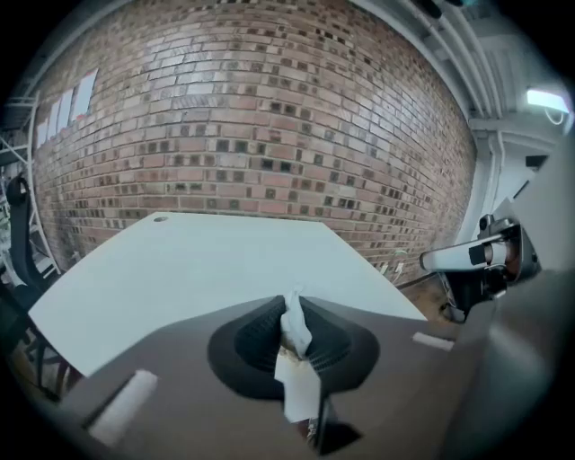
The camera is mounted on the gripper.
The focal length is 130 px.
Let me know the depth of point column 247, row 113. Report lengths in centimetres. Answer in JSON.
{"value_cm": 42.1}

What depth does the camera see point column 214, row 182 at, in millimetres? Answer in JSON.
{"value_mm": 498}

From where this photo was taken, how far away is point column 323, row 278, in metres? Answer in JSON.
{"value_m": 0.290}

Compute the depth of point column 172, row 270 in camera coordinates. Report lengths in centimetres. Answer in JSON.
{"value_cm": 23.0}

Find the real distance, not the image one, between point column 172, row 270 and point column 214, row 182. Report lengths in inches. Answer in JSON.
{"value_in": 15.4}

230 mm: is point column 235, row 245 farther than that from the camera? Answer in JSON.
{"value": true}

